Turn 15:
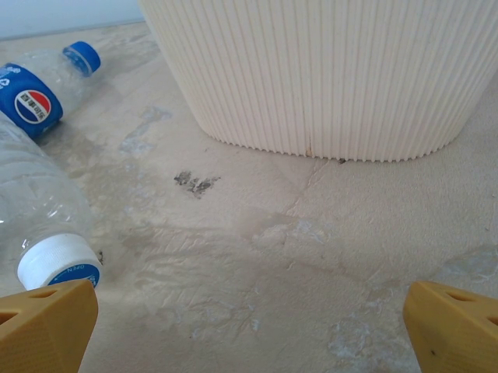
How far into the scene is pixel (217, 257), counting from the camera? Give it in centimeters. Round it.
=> 17cm
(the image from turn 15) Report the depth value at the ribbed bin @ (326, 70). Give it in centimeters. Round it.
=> 15cm
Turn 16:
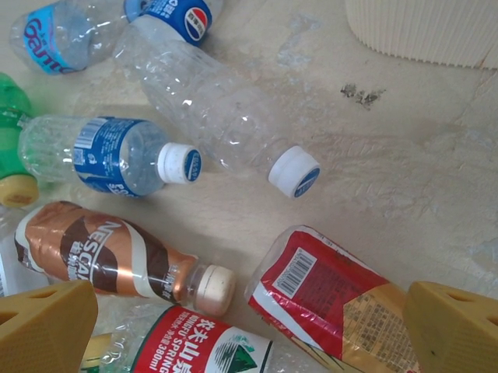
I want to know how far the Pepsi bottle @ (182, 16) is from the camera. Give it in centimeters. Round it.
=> 26cm
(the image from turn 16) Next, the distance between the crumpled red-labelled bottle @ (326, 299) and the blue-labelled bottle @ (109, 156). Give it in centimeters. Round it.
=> 17cm
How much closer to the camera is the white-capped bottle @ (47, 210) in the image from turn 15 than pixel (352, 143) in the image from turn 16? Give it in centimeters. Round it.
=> 8cm
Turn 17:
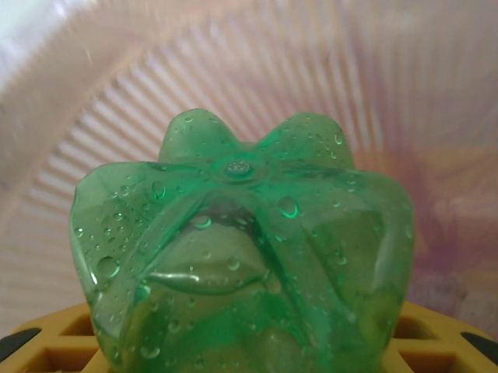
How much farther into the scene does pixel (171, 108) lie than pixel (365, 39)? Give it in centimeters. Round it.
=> 9cm
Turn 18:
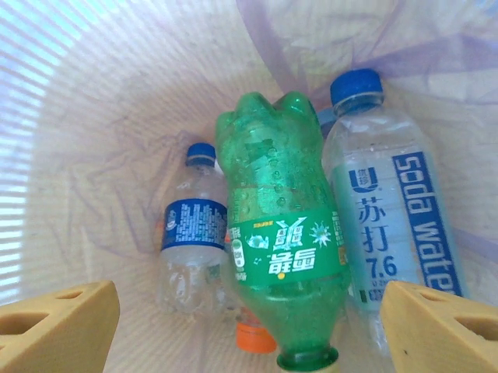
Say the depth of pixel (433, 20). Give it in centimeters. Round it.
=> 13cm
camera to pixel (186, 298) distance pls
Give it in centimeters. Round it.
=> 23cm
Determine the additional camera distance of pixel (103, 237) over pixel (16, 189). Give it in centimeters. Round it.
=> 6cm
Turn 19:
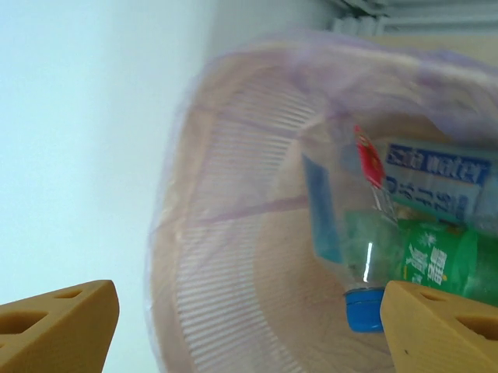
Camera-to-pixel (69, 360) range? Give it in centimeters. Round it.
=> 7cm
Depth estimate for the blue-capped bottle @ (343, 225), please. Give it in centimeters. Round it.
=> 24cm
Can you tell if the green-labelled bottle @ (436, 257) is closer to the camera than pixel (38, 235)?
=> yes
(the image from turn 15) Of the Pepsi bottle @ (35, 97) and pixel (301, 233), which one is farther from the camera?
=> the Pepsi bottle @ (35, 97)
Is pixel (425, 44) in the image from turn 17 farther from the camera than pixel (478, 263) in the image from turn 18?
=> yes
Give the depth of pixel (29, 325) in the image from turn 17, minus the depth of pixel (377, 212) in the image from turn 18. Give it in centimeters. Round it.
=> -9cm
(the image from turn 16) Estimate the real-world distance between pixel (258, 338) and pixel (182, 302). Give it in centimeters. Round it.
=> 6cm
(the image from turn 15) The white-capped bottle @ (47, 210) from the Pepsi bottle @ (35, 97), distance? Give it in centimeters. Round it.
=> 15cm
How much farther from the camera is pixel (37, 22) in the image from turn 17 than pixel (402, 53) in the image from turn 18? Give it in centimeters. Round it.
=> 9cm
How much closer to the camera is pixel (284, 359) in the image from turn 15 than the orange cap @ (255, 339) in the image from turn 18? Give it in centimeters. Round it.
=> 7cm
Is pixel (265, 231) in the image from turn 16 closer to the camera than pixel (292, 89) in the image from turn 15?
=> no
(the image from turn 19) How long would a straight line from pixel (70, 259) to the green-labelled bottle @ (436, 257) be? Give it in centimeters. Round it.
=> 42cm
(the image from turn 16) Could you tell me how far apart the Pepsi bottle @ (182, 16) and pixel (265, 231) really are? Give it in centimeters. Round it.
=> 20cm
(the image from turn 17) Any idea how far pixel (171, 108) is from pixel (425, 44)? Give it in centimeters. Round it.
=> 24cm
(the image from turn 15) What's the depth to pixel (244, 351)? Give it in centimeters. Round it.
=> 14cm
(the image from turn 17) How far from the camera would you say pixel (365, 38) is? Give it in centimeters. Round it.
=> 24cm
